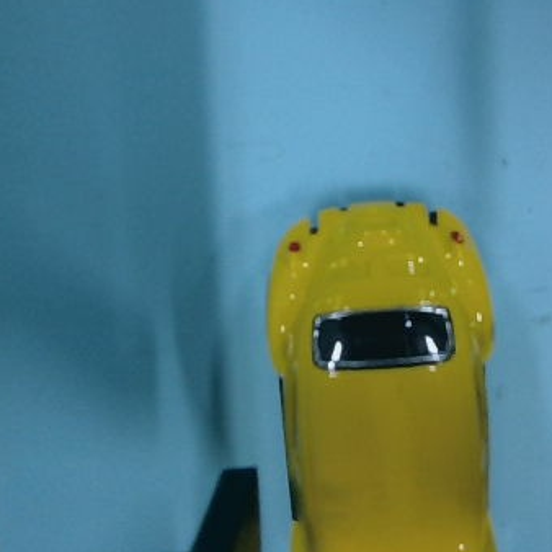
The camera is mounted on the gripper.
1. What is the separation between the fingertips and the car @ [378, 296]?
Around 49 millimeters
